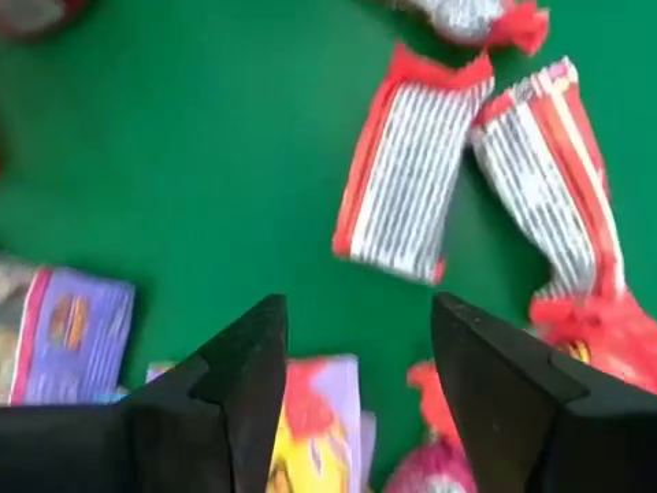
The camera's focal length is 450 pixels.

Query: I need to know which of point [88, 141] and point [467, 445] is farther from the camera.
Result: Point [88, 141], it's more distant.
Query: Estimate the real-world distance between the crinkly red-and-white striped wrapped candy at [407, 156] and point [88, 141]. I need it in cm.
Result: Roughly 11.7cm in a straight line.
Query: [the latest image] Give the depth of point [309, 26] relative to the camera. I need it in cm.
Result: Roughly 15.5cm from the viewpoint.
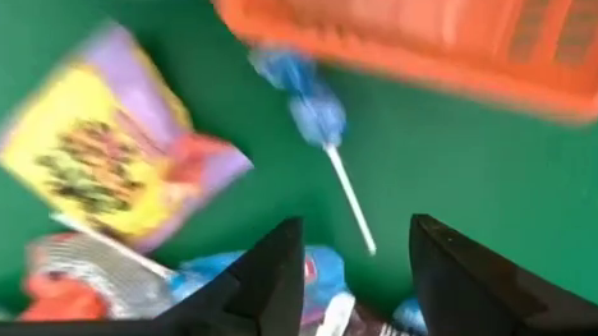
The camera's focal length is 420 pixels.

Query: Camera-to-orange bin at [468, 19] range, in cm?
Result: Depth: 16.3cm.
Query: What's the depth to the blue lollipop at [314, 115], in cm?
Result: It's about 16.1cm away.
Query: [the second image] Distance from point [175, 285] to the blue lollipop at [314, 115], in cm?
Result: The distance is about 9.3cm.
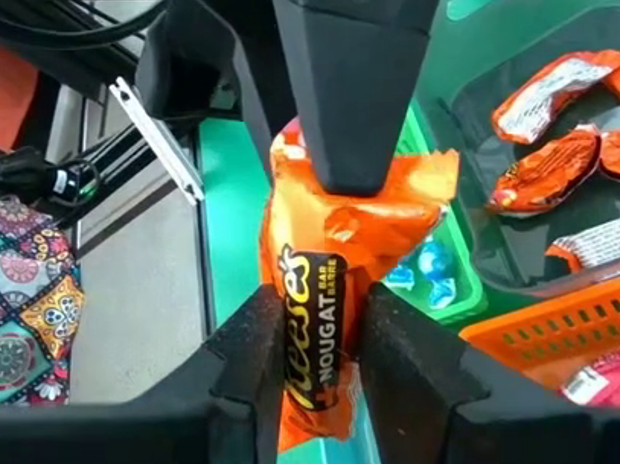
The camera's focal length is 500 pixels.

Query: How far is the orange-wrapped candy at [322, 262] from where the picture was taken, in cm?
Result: The camera is 9.2cm from the orange-wrapped candy at [322, 262].
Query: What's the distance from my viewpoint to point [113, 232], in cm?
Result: Roughly 216.4cm.
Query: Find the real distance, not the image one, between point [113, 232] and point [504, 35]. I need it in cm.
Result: approx 209.4cm
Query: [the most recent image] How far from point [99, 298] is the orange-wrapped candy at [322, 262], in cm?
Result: About 216.9cm, straight-line.
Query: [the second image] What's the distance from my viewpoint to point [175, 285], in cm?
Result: Looks like 17.7cm.
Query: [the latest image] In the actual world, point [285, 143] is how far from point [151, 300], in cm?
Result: 184.0cm
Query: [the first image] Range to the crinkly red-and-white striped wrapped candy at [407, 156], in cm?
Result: It's 13.8cm away.
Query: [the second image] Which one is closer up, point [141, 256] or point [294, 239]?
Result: Closer: point [294, 239]
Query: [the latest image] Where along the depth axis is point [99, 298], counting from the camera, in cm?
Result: Approximately 204.7cm.
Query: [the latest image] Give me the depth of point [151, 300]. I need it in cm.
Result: 182.2cm from the camera.
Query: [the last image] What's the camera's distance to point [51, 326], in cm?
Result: I'd say 202.3cm.
